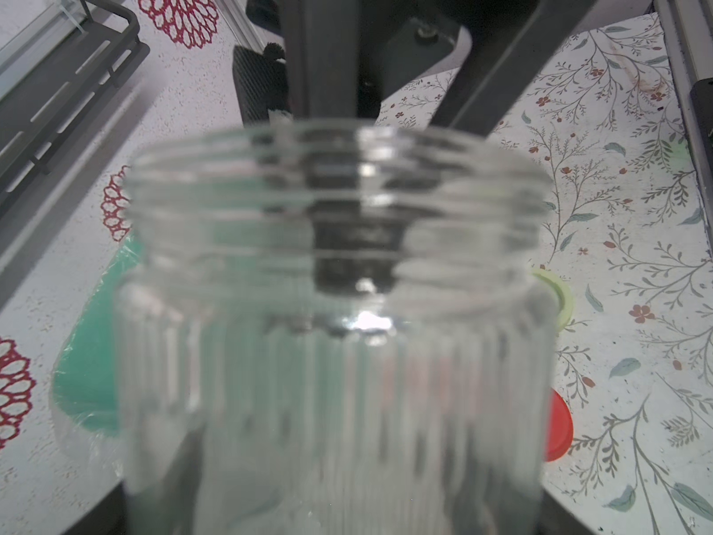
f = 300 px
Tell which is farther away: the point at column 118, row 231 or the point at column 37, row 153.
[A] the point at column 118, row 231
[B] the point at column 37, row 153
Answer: [A] the point at column 118, row 231
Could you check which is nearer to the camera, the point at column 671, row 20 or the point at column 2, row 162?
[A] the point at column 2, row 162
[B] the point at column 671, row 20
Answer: [A] the point at column 2, row 162
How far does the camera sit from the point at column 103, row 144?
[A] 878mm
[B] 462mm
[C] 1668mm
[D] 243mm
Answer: [B] 462mm
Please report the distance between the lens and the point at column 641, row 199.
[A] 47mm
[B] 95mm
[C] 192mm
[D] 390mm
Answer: [D] 390mm
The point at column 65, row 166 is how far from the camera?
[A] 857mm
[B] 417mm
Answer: [B] 417mm
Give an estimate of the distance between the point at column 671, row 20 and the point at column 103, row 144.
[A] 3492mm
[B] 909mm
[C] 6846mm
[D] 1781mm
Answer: [B] 909mm
